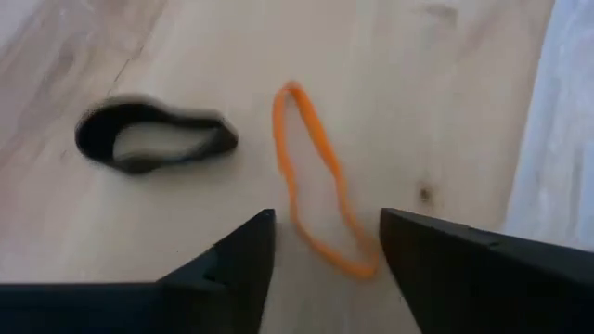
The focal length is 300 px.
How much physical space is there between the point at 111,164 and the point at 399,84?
0.403 feet

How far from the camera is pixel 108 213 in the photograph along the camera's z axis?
0.378ft

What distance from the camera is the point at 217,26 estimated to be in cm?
14.6

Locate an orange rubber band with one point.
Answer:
[311,186]

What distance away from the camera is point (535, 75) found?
134 mm

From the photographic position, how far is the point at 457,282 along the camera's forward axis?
2.68 inches

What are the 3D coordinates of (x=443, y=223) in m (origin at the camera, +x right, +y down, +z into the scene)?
(0.039, 0.015, 0.080)

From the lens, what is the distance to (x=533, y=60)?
136 mm

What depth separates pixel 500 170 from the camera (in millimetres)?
119

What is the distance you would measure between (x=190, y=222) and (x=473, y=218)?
0.107 meters

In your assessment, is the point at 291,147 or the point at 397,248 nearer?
the point at 397,248

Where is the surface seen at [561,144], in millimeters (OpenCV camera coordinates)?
(108, -10, 123)

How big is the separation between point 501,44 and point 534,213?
0.081 m

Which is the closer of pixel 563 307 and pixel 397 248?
pixel 563 307

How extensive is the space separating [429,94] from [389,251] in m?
0.073

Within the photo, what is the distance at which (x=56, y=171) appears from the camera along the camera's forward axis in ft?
0.398

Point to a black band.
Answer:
(153, 138)

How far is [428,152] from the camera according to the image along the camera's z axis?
0.122m

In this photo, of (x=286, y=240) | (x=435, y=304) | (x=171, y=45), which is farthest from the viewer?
(x=171, y=45)
